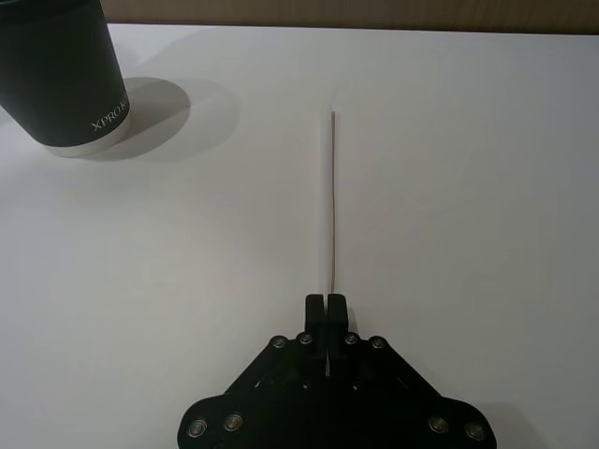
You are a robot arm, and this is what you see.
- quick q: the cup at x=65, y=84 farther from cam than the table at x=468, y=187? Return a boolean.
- false
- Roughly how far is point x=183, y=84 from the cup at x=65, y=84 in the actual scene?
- 10.6 cm
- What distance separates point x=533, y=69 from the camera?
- 30.6 cm
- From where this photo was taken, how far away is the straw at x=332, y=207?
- 21.8 cm
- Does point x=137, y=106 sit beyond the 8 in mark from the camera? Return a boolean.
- true
